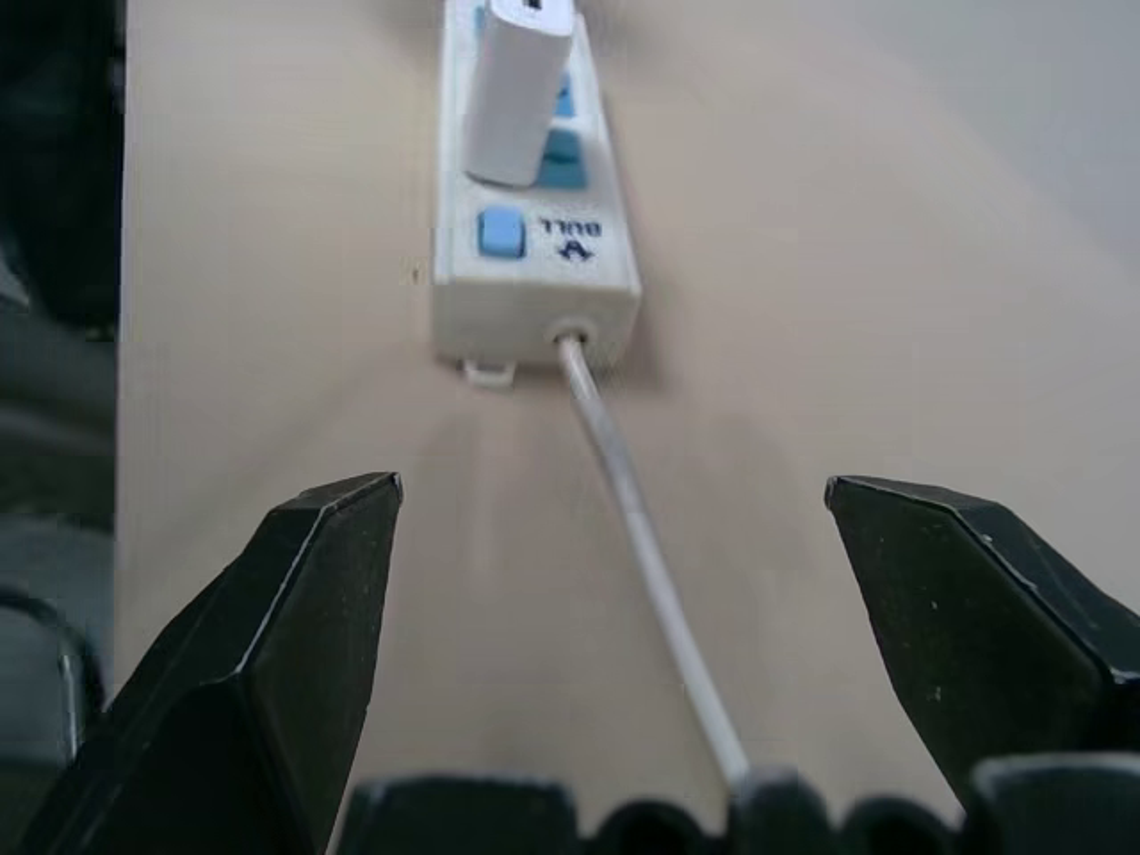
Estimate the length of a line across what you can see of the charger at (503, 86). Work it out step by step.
True span: about 2.3 cm
Edge pixels: (472, 81), (555, 96)
Span in pixels = sqrt((555 - 472)^2 + (96 - 81)^2) = 84 px
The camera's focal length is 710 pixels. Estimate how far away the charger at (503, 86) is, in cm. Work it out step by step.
Depth = focal length * true span / span in pixels = 710 * 2.3 / 84 = 19.4 cm
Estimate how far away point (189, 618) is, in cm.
6.3
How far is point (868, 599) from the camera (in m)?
0.094
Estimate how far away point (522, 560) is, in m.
0.191
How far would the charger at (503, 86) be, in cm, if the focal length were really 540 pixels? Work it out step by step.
Depth = focal length * true span / span in pixels = 540 * 2.3 / 84 = 14.8 cm
